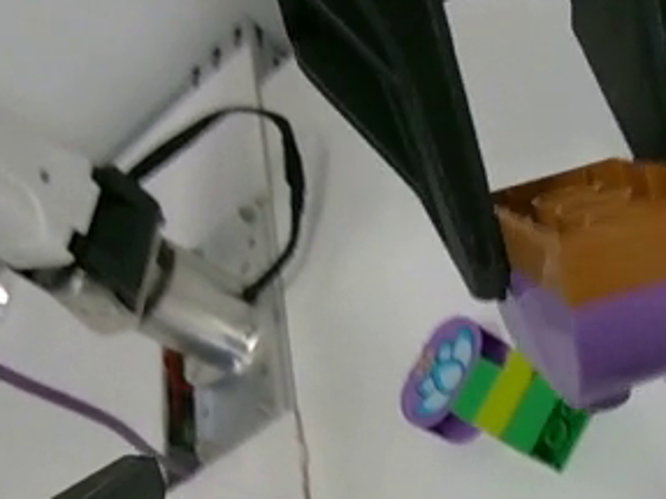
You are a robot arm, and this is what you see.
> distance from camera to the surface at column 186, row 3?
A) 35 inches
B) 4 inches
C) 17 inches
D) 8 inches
A) 35 inches
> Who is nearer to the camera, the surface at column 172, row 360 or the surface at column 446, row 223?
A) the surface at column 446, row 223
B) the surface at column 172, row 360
A) the surface at column 446, row 223
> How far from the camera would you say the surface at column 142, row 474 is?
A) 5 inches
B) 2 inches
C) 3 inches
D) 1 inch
A) 5 inches
